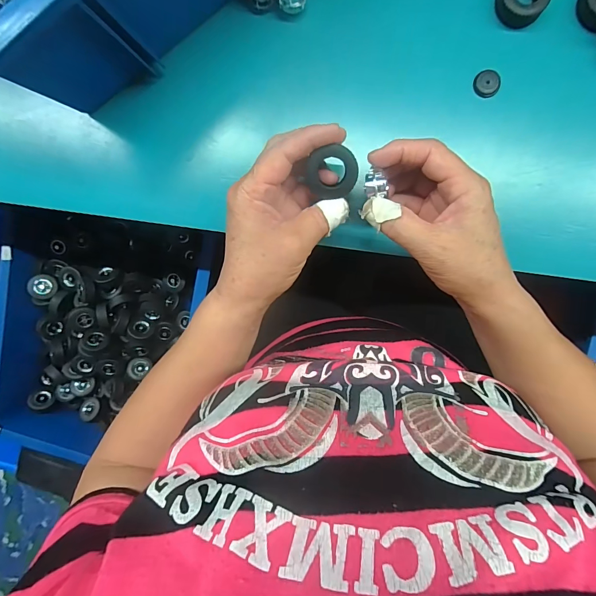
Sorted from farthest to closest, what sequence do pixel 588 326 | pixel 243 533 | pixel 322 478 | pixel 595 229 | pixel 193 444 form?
1. pixel 588 326
2. pixel 595 229
3. pixel 193 444
4. pixel 322 478
5. pixel 243 533

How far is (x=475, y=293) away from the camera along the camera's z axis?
232 millimetres

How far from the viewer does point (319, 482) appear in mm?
178

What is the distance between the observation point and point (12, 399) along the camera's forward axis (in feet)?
1.83

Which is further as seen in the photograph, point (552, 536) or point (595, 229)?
point (595, 229)

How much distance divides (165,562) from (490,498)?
0.15m

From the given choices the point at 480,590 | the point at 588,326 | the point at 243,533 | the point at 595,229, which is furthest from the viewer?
the point at 588,326

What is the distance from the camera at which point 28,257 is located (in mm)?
528

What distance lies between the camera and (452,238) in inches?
8.67

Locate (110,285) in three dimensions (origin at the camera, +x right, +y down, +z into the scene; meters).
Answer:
(-0.278, -0.019, 0.539)

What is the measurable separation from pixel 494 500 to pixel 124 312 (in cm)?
50.3

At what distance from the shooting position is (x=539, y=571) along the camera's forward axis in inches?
5.57

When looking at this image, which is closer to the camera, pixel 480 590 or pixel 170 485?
pixel 480 590

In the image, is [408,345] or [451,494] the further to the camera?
[408,345]

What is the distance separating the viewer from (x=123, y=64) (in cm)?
28.0

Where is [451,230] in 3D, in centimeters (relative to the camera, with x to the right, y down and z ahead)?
(10.3, -4.5, 22.3)

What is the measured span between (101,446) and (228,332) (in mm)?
148

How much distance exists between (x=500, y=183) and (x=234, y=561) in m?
0.32

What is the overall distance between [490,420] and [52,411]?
0.65 meters

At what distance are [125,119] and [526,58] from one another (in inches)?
14.34

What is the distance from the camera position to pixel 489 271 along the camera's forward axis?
0.22 metres

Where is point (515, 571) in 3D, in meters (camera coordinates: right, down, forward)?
(0.090, 0.112, 0.140)

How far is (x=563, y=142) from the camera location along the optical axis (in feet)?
0.90
